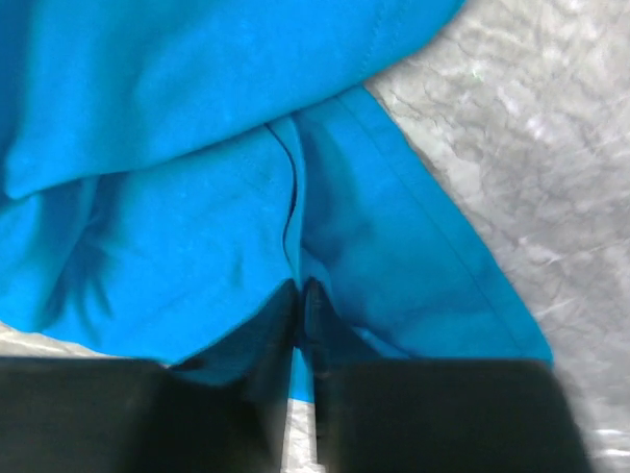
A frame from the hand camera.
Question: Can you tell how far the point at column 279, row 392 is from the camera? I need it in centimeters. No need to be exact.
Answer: About 10 centimeters.

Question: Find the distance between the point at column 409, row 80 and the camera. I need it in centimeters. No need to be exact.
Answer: About 13 centimeters from the camera.

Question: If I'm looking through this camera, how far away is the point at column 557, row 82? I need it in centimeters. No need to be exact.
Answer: Looks like 13 centimeters.

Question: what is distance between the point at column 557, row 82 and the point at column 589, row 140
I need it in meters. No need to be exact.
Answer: Close to 0.02 meters.

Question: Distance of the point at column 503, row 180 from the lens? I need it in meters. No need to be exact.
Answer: Around 0.14 meters.

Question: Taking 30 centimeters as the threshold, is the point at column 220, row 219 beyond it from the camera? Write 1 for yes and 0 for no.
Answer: 0

